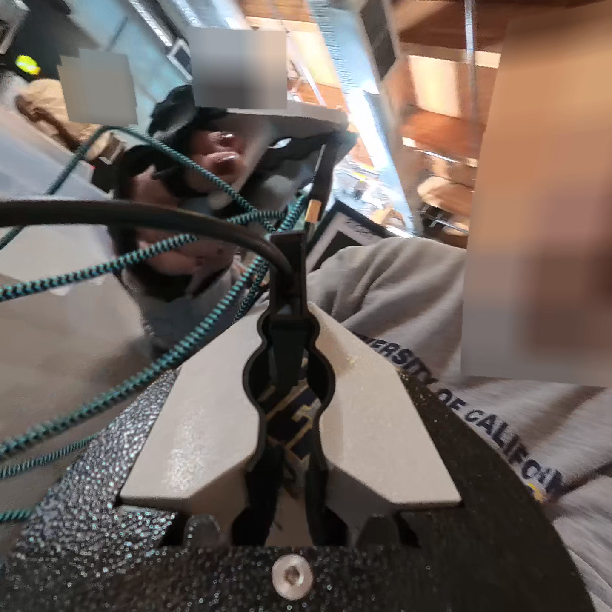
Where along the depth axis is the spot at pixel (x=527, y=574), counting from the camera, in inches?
approximately 2.0 inches
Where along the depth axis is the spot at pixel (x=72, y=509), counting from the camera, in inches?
approximately 2.2 inches
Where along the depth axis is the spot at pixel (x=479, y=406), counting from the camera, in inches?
approximately 13.0 inches
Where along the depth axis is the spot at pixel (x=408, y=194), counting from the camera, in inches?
approximately 183.9 inches
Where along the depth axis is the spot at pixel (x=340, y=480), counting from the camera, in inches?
approximately 2.6 inches
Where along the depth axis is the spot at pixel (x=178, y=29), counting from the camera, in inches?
approximately 208.0 inches
